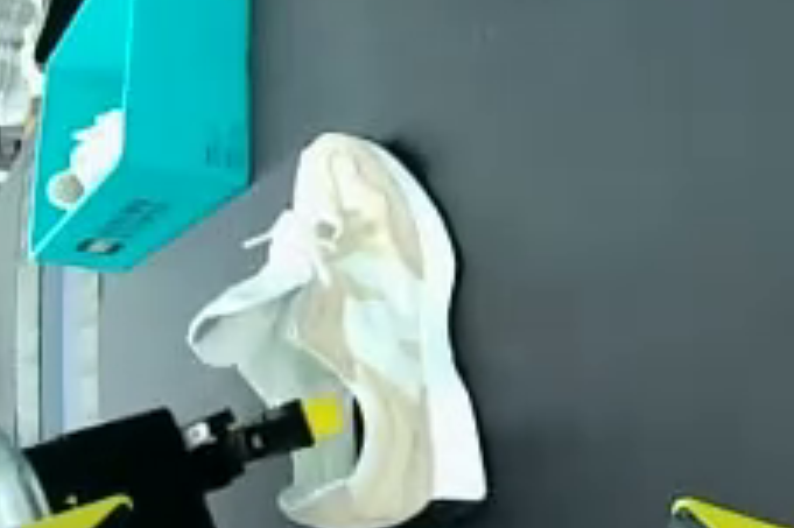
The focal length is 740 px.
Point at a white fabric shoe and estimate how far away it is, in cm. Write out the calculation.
Location: (344, 309)
Edge pixels: (199, 355), (445, 320)
Size in pixels = sqrt((445 - 199)^2 + (355 - 320)^2) = 248 px
Actual size: about 15.7 cm
Depth = focal length * actual size / size in pixels = 740 * 15.7 / 248 = 46.8 cm
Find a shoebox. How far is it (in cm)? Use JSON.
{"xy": [152, 47], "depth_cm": 67.4}
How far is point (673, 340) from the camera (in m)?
0.364
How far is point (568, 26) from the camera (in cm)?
44.0
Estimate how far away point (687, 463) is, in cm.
34.9
